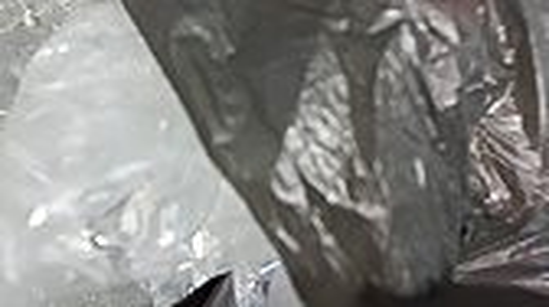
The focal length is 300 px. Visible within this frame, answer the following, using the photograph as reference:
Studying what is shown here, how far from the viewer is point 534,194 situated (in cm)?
14.2

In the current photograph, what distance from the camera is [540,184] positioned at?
142 millimetres

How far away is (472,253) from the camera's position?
0.481 feet

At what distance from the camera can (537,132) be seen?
0.138 m

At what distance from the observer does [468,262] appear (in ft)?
0.477

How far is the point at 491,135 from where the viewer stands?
0.146m

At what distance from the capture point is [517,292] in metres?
0.063

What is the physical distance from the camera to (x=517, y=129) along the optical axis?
14.0cm
